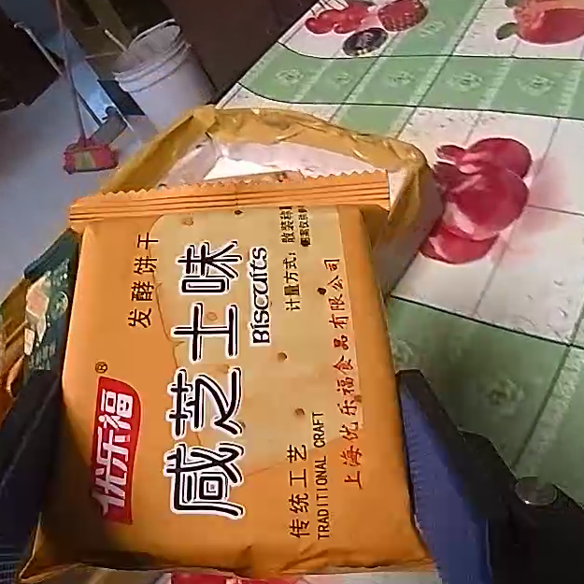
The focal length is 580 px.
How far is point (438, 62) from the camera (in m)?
0.361
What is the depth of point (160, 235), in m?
0.130
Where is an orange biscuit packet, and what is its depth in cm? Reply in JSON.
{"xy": [232, 413], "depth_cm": 10.3}
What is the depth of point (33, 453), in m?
0.091
